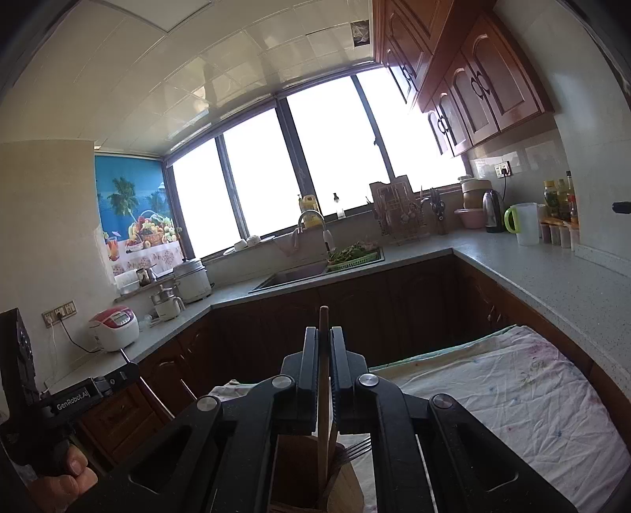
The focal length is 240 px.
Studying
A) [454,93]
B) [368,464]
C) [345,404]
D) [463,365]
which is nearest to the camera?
[345,404]

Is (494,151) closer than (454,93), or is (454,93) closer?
(454,93)

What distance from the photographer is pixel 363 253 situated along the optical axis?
4.409 feet

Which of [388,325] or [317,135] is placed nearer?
[388,325]

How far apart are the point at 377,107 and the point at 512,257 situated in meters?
1.568

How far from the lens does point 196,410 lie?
0.061 meters

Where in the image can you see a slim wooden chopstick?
(324,316)

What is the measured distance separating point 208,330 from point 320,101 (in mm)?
1916

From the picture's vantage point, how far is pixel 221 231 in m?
2.099

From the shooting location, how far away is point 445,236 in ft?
4.276

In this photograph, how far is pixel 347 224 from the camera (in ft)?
5.401

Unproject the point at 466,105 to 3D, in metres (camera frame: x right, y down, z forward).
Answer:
(0.697, -0.786, 0.802)

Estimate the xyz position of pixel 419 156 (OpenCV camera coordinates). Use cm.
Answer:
(75.8, -87.7, 161.0)

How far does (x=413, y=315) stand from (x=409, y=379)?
2.677ft

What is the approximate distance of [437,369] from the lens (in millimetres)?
406

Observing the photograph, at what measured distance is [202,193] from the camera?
6.712 ft

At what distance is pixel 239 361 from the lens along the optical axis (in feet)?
4.819

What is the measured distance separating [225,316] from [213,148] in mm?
1566
